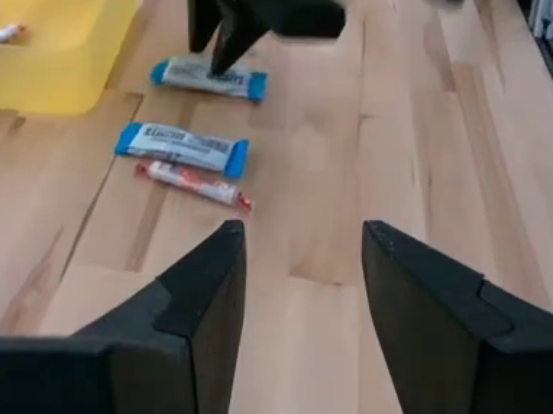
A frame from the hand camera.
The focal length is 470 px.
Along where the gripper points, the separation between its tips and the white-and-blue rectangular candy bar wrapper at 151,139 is 22.3 centimeters.
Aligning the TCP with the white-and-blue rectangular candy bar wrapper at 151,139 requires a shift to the left.
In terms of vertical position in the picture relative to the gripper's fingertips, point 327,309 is further down.
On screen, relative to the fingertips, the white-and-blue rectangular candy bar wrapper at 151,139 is higher.
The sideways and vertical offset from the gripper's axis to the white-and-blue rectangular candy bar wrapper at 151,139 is 9.1 centimeters to the left and 4.7 centimeters down.
